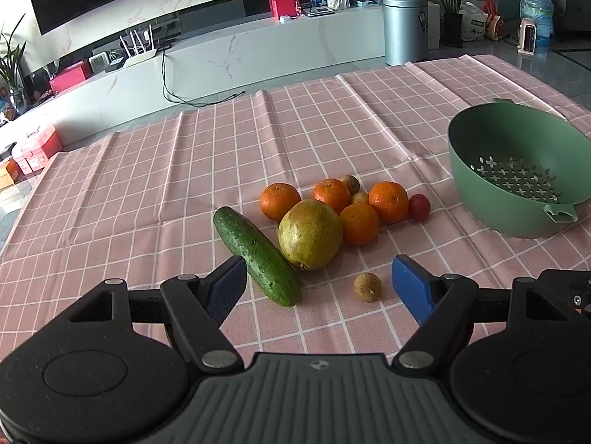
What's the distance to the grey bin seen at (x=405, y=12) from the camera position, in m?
The grey bin seen at (x=405, y=12) is at a depth of 1.548 metres.
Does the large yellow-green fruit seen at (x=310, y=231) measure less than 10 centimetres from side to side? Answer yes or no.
Yes.
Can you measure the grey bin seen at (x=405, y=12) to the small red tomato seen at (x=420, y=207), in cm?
A string stretched from the grey bin seen at (x=405, y=12) to the small red tomato seen at (x=420, y=207) would measure 153.8 centimetres.
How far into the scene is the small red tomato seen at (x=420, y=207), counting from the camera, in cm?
Relative to the camera, the small red tomato seen at (x=420, y=207) sits at a depth of 35.6 centimetres.
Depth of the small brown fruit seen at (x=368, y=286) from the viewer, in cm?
From the lens, the small brown fruit seen at (x=368, y=286) is about 29.1 centimetres away.
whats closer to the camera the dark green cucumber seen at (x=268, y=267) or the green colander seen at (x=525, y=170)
Of the dark green cucumber seen at (x=268, y=267) and the green colander seen at (x=525, y=170), the shallower in depth is the dark green cucumber.
